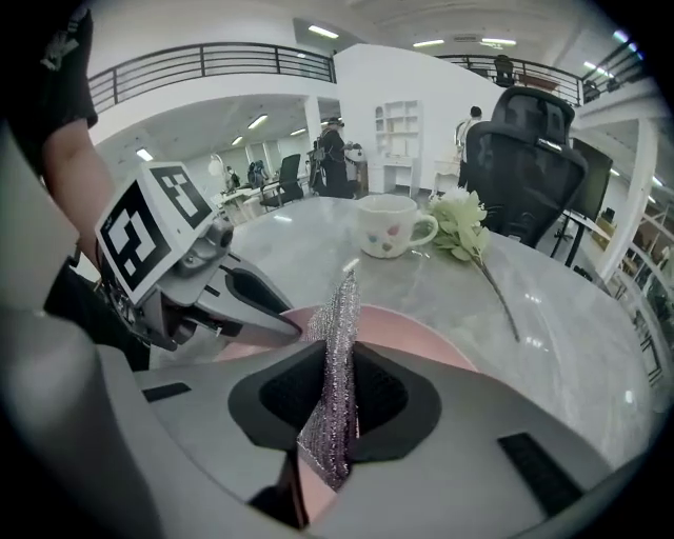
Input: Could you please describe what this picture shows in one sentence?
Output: A gripper holds a sparkly silvery-purple item over a pink round object on a marble-look table, with a mug, a white flower and a second gripper nearby, in a bright office space.
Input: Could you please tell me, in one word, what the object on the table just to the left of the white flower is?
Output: Mug
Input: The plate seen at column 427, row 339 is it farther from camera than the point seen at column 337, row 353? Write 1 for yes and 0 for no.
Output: 1
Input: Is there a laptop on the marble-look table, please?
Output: No, there is no laptop on the marble-look table.
